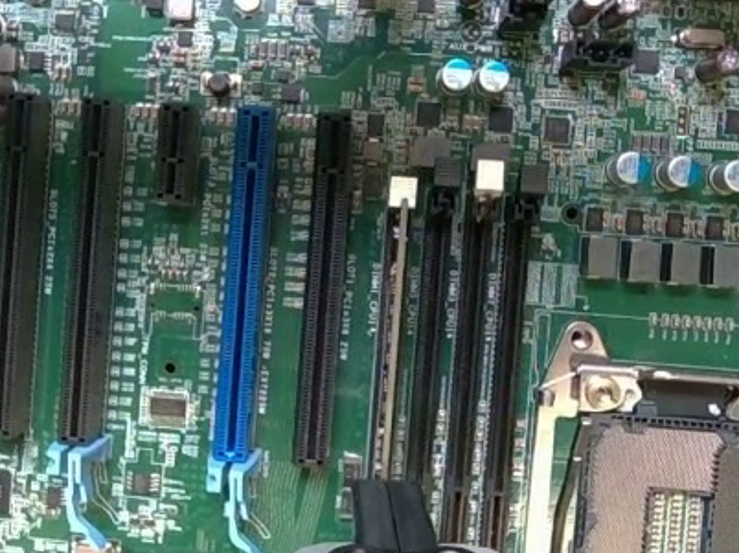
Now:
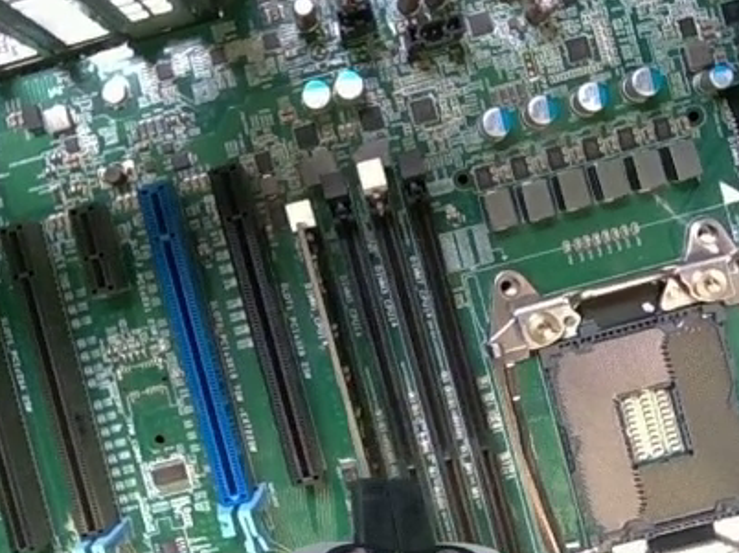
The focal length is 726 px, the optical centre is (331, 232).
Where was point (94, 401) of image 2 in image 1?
[117, 306]
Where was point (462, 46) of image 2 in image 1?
[619, 78]
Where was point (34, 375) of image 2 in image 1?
[65, 258]
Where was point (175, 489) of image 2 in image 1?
[168, 424]
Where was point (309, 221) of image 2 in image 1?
[411, 201]
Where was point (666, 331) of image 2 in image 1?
[725, 440]
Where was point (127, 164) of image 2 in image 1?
[235, 78]
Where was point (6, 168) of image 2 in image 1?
[109, 38]
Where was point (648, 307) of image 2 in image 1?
[714, 409]
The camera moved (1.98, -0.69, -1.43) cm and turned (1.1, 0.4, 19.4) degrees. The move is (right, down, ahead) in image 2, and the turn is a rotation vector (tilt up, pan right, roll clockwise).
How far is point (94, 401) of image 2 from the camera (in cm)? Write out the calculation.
In image 1: (117, 306)
Lens distortion: small
Corrected for the turn = (117, 306) rotated by (-1.1, -0.4, -19.4) degrees = (150, 388)
Shift in x = 150 - 94 = 56 px
Pixels from centre = 150 - 331 = -181 px
Depth = (focal length * move right - pixels from centre * move ahead) / shift = (726 * 1.98 - (-181) * (-1.43)) / 56 = (1437.48 - 258.83) / 56 = 1178.65 / 56 = 21.0 cm
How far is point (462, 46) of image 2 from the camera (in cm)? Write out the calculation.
In image 1: (619, 78)
Lens distortion: small
Corrected for the turn = (619, 78) rotated by (-1.1, -0.4, -19.4) degrees = (547, 7)
Shift in x = 547 - 462 = 85 px
Pixels from centre = 547 - 331 = 216 px
Depth = (focal length * move right - pixels from centre * move ahead) / shift = (726 * 1.98 - 216 * (-1.43)) / 85 = (1437.48 - (-308.88)) / 85 = 1746.36 / 85 = 20.5 cm
